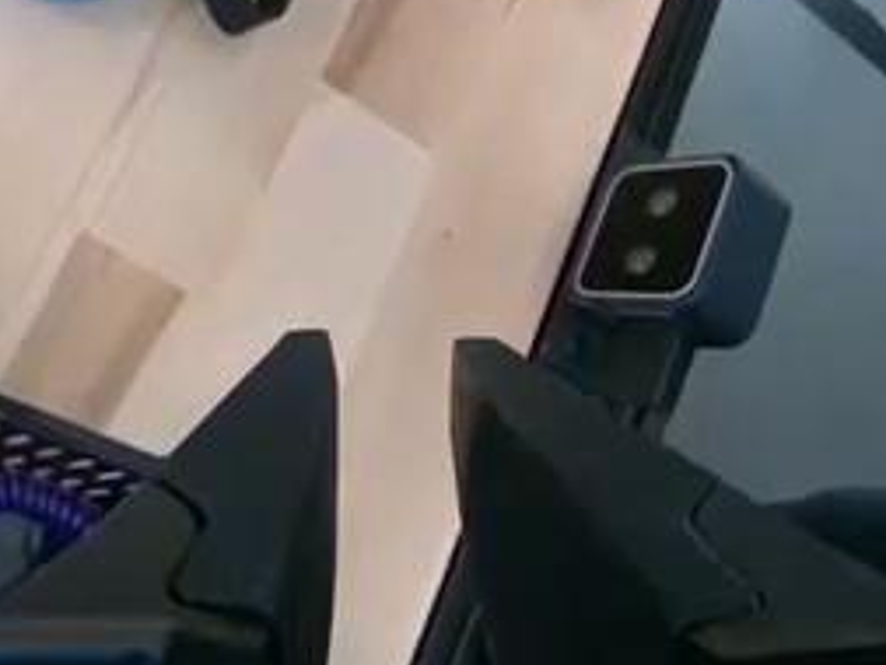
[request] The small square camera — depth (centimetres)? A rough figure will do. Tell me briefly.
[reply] It's about 30 centimetres away.
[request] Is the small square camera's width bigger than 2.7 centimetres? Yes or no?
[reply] yes
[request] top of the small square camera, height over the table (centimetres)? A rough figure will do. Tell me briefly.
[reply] It reaches 5 centimetres.
